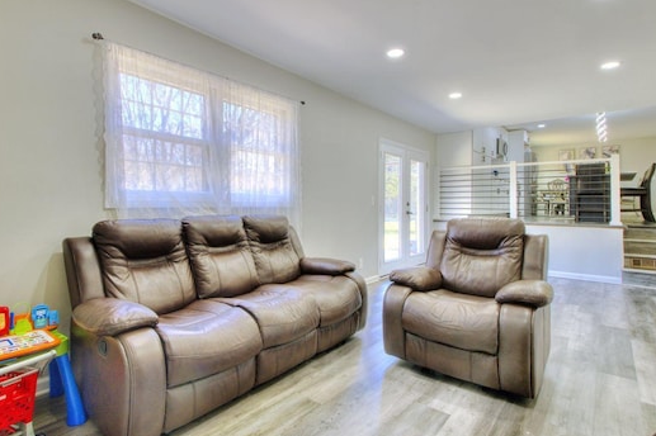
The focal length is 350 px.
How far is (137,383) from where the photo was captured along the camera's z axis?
150cm

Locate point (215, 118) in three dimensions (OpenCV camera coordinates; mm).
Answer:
(-961, -843, 2898)

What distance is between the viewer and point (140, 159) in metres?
2.40

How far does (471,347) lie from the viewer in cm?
220

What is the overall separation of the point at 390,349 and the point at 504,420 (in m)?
0.77

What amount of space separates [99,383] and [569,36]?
13.5 feet

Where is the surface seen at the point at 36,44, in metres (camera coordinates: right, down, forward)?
(-1.74, -1.03, 1.94)

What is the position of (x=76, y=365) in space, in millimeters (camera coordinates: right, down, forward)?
(-1401, 820, 1889)

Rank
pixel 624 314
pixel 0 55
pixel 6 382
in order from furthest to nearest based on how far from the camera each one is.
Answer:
pixel 624 314
pixel 0 55
pixel 6 382

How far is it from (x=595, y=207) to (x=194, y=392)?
661cm

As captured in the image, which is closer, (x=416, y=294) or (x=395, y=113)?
(x=416, y=294)

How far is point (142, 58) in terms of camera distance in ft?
7.90

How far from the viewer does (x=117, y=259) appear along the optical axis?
6.83ft

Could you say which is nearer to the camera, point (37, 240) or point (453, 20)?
point (37, 240)

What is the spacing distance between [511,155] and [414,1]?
6809 millimetres

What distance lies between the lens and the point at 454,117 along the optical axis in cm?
586

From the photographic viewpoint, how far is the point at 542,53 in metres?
3.44

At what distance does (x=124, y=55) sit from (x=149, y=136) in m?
0.56

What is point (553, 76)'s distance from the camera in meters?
4.07

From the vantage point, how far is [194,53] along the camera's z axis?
9.14 ft

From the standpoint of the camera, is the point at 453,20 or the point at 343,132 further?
the point at 343,132

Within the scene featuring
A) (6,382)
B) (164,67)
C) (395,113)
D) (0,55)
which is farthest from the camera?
(395,113)

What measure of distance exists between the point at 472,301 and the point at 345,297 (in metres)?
0.88
